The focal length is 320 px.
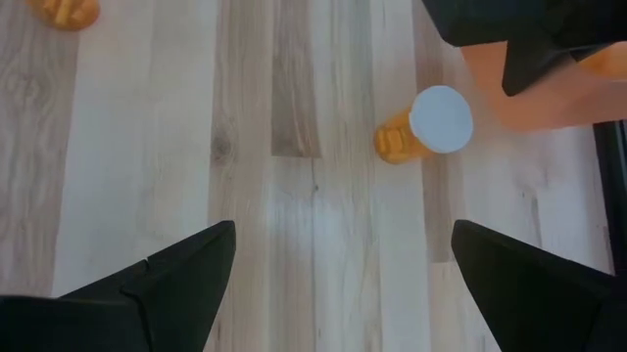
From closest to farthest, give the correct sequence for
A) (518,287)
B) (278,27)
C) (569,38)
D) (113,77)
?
1. (518,287)
2. (569,38)
3. (113,77)
4. (278,27)

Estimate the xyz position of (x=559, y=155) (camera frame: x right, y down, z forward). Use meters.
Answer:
(0.259, -0.023, 0.330)

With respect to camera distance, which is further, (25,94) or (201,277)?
(25,94)

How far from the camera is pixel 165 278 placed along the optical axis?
0.066 metres

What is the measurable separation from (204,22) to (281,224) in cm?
16.6

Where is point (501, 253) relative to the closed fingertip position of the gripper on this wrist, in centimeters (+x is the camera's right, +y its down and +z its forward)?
(3.7, 0.1, -2.9)

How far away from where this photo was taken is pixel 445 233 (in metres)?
0.275

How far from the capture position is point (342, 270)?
24.3 centimetres

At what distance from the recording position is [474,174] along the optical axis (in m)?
0.293

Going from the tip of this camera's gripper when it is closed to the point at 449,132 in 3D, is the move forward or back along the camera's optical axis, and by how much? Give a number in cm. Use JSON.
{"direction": "forward", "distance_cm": 9.9}

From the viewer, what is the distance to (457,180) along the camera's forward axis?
287 millimetres

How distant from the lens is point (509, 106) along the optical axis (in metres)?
0.232

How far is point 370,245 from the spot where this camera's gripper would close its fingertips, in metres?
0.152

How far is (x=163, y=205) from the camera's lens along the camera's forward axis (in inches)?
8.39

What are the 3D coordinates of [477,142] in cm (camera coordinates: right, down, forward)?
(15.6, -3.4, 30.0)

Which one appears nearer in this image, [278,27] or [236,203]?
[236,203]

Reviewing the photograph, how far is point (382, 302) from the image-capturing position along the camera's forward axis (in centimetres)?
24.8

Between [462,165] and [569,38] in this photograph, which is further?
[462,165]

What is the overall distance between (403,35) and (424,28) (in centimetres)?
2.7

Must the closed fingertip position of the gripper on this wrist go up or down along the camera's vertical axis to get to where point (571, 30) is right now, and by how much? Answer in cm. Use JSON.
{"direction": "up", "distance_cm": 8.6}

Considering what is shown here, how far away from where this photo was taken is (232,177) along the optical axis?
0.753 feet

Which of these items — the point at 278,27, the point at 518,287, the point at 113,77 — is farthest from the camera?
the point at 278,27

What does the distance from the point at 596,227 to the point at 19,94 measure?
0.515m

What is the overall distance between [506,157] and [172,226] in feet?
0.998

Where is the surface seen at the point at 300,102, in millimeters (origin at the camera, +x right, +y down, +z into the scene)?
(-12, -61, 254)

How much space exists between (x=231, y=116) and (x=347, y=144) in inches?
3.70

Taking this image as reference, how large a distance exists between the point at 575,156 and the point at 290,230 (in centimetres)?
32.2
